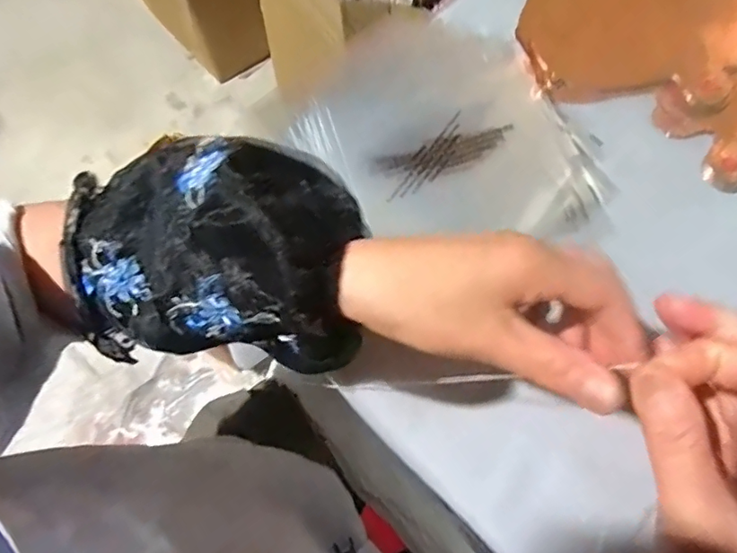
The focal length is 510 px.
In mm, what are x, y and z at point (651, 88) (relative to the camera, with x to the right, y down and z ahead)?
(266, -177, 476)

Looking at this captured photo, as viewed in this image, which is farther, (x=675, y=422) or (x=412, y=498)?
(x=412, y=498)

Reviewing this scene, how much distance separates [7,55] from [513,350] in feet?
5.466

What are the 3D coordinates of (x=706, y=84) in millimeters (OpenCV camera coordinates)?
(315, -179, 470)

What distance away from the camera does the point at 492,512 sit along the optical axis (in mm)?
351

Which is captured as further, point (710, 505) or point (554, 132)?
point (554, 132)

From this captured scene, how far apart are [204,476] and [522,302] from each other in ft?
0.765

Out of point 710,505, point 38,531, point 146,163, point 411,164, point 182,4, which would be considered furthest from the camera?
point 182,4

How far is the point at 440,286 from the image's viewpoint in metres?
0.214

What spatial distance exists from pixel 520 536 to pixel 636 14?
0.488 metres

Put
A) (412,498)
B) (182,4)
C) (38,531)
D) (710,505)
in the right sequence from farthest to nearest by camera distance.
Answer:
(182,4) > (412,498) > (38,531) > (710,505)

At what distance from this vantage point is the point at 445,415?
14.99 inches

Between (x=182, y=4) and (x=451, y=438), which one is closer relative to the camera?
(x=451, y=438)

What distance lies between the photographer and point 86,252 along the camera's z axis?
250 mm

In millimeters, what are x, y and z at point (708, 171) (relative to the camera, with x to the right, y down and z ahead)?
(302, -93, 449)

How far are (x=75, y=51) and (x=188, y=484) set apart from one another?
4.973 feet

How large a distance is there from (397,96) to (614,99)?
0.671ft

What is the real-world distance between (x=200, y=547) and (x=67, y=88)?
1.508 metres

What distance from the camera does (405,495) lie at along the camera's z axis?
1.649 feet

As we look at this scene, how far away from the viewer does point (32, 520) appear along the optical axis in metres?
0.204

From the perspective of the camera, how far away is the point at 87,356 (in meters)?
0.988

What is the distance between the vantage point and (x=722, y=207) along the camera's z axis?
443 mm

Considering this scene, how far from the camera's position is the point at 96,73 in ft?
4.668
